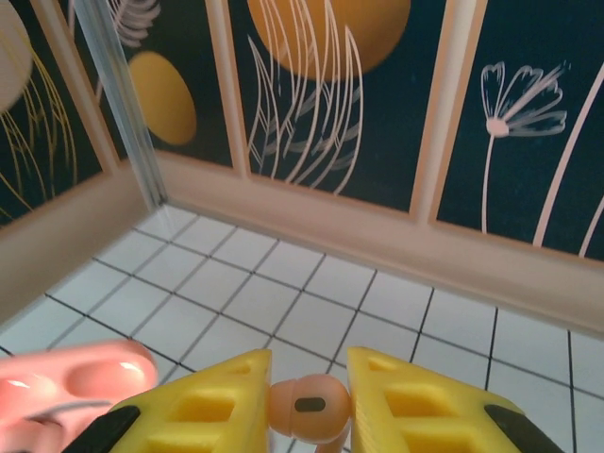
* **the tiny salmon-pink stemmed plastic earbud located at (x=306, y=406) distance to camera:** 0.09 m
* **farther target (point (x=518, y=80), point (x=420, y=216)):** point (x=420, y=216)
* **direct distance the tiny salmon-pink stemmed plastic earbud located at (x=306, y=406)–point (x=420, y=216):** 0.55 m
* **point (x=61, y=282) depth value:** 0.67 m
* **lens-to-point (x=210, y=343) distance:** 0.56 m
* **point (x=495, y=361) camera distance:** 0.52 m
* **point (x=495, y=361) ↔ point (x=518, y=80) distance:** 0.37 m
